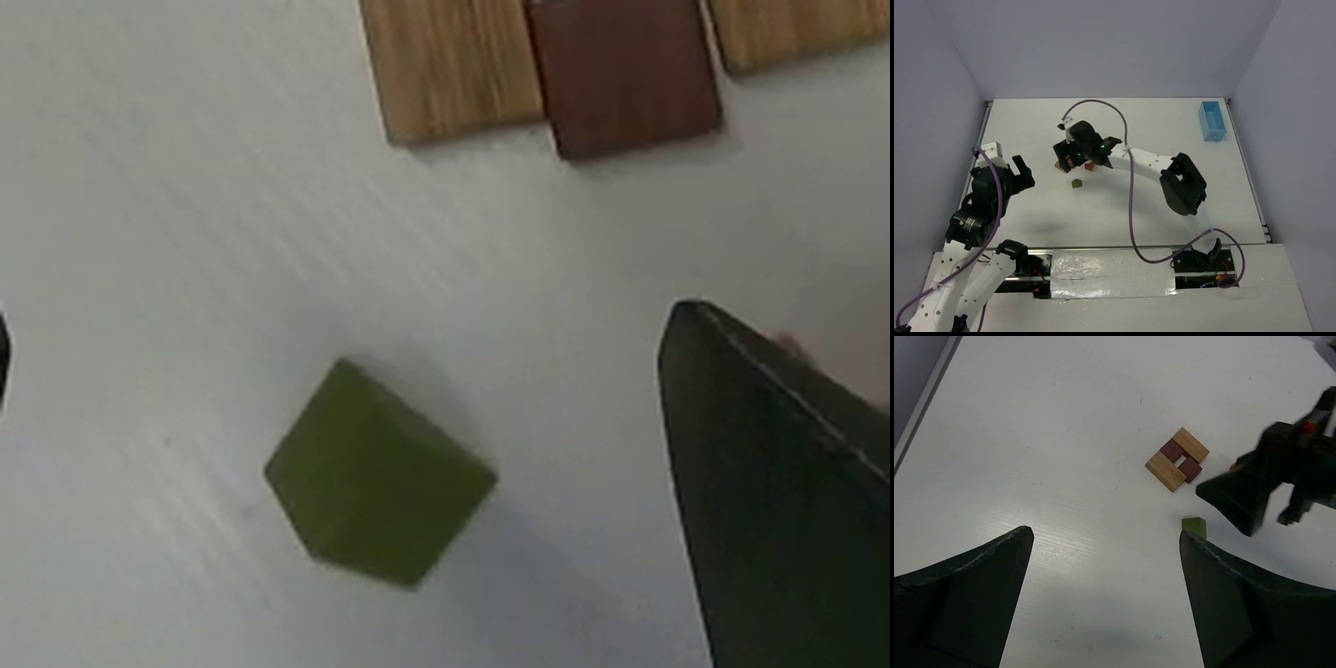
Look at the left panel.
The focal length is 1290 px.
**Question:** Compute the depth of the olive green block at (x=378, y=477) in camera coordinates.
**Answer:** 0.238 metres

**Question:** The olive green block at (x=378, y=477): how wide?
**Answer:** 0.037 metres

